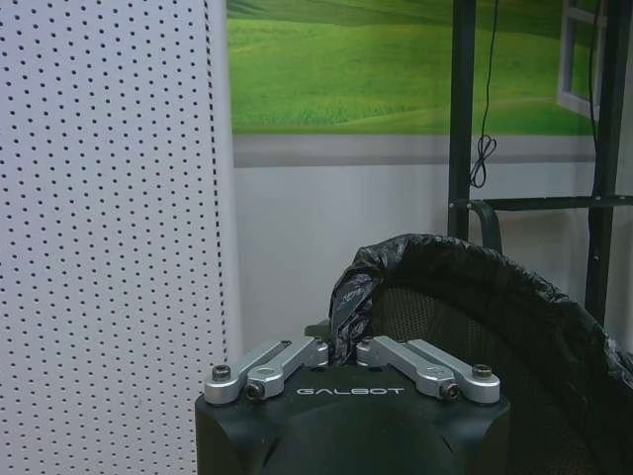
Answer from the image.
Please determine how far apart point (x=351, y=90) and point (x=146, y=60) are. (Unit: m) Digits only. 0.68
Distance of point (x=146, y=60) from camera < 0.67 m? Yes
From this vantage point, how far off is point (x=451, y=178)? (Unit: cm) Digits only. 104
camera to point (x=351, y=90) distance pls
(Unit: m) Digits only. 1.06
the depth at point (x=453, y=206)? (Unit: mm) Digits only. 1030
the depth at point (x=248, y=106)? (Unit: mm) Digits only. 1000
